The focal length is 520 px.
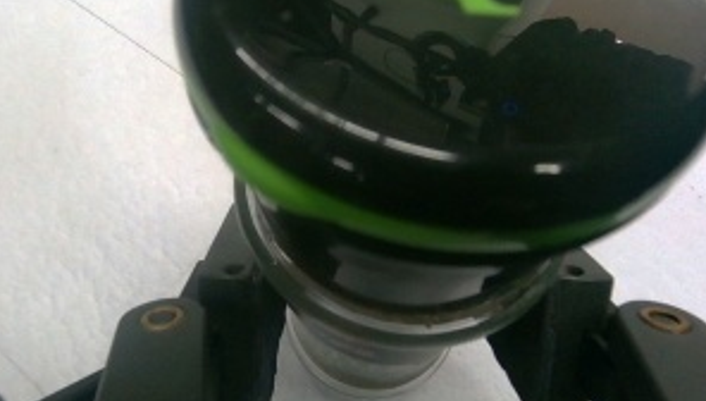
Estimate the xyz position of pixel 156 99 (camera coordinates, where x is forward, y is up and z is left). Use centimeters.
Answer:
(16.5, 3.3, 6.4)

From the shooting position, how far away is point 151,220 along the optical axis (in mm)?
148

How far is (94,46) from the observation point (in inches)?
6.84

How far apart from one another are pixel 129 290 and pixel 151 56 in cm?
8.1

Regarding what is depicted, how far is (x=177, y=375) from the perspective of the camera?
5.8cm

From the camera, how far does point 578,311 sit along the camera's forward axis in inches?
2.94

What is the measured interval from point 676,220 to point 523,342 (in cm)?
9.9

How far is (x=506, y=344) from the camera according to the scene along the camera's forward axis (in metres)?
0.09

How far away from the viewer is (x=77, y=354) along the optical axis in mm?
131

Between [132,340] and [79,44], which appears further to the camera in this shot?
[79,44]

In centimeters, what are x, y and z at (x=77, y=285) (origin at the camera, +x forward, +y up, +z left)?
(13.9, -2.3, 7.6)

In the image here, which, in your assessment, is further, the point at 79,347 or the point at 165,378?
the point at 79,347

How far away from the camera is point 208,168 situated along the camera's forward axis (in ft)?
0.51

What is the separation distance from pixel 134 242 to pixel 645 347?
0.415 feet

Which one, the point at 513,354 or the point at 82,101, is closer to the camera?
the point at 513,354

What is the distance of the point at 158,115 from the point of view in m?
0.16

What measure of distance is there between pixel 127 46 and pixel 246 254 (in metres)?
0.13
